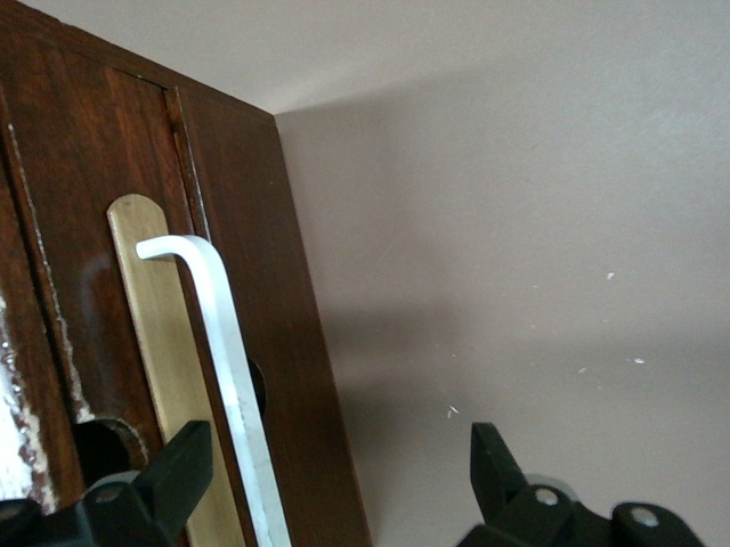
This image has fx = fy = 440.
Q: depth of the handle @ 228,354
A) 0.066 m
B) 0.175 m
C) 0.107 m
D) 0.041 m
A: B
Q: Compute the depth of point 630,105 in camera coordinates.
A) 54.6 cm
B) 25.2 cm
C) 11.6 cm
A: B
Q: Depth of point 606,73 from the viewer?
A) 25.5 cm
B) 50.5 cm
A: A
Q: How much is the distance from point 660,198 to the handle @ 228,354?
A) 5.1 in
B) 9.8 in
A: B
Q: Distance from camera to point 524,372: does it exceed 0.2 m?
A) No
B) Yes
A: B
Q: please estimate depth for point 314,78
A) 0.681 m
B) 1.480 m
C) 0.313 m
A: C
